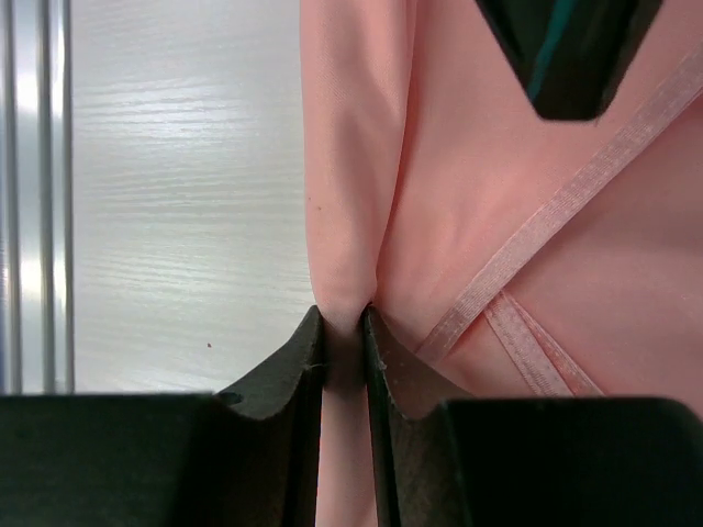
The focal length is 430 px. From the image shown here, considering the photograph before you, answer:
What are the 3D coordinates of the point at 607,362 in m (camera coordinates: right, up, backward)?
(0.074, -0.028, -0.122)

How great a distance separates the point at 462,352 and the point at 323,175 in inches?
2.86

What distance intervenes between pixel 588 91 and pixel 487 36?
0.270 ft

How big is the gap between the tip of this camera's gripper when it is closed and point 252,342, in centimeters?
4.8

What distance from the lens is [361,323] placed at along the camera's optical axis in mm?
143

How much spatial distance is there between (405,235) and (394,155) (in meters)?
0.026

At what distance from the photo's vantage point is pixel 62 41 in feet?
0.699

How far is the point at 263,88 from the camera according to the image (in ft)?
0.546

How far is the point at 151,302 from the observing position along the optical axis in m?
0.199

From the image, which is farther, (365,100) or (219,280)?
(219,280)

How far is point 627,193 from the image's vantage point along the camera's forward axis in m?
0.118

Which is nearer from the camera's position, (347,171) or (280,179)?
(347,171)

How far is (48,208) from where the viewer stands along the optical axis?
225mm

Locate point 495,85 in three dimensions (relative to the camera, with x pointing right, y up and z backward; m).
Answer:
(0.045, 0.055, -0.131)

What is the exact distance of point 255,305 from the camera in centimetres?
17.4

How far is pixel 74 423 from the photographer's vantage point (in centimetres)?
3.3

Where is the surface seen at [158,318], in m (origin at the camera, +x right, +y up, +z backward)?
(-0.088, -0.025, -0.197)

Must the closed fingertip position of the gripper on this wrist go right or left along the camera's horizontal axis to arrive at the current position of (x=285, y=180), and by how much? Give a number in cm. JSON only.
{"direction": "left", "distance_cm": 2.3}

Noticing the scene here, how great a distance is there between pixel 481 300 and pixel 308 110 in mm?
82

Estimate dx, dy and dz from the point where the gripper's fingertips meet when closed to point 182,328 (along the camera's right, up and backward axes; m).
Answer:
(-0.072, -0.008, -0.042)

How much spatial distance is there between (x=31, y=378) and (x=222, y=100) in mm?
195

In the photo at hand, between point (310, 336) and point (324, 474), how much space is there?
5.7 cm

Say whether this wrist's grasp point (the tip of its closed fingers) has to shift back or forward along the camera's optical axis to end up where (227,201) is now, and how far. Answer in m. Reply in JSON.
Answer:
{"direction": "forward", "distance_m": 0.028}

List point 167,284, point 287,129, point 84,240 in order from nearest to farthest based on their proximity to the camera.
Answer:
point 287,129
point 167,284
point 84,240

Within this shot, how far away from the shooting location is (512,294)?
0.132 metres

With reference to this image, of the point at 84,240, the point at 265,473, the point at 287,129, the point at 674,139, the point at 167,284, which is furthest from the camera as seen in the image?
the point at 84,240

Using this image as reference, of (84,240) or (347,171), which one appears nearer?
(347,171)
